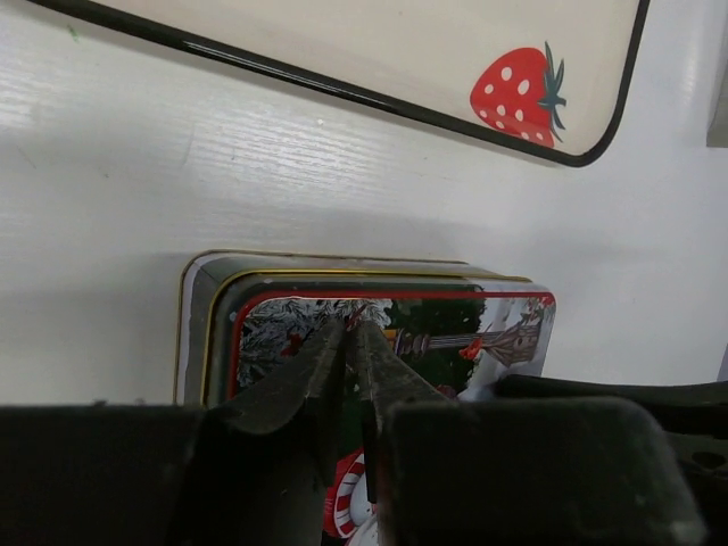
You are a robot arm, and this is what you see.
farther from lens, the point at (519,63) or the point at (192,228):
The point at (519,63)
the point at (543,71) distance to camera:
262 mm
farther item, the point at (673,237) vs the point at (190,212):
The point at (673,237)
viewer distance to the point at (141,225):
166 mm
